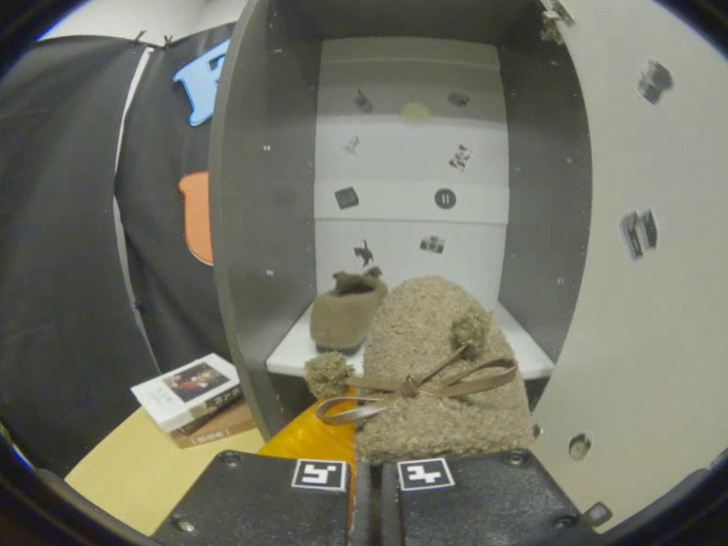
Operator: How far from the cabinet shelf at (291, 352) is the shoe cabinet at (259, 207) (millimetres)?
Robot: 198 mm
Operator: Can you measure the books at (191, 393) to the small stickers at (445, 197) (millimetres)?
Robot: 675 mm
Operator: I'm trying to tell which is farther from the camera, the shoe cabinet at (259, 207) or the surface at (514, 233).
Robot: The surface at (514, 233)
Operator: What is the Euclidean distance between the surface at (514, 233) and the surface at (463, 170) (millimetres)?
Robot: 151 mm
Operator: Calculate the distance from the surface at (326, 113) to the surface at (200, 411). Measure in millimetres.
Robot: 716 mm
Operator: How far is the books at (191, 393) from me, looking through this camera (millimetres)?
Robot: 495 mm
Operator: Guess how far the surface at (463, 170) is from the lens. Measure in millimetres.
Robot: 457 mm
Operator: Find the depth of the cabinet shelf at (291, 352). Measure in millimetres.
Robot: 337 mm
